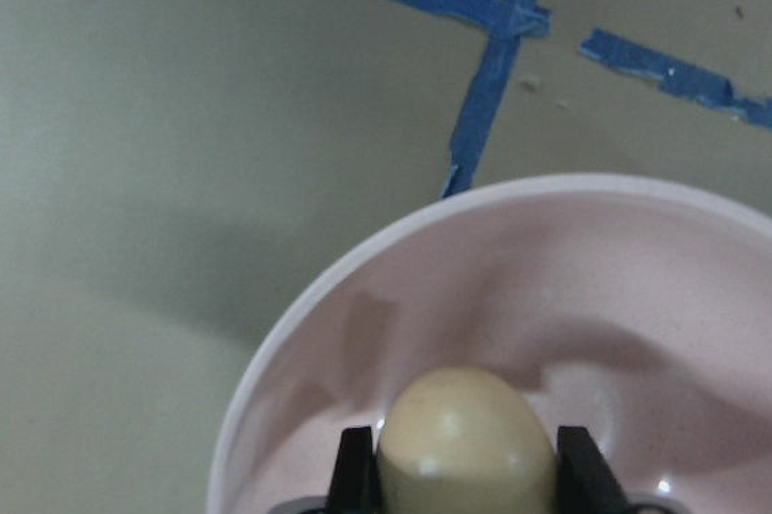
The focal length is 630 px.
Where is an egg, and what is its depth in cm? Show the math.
Location: (467, 460)
Edges: (378, 466), (556, 466)
Size in pixels = 556 - 378 = 178 px
Physical size ~ 4.0 cm
Depth = focal length * physical size / size in pixels = 630 * 4.0 / 178 = 14.2 cm
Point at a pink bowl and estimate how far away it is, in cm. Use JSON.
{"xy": [659, 316], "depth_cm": 17.5}
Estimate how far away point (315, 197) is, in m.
0.186
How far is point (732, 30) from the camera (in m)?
0.179
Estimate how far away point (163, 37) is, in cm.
18.0
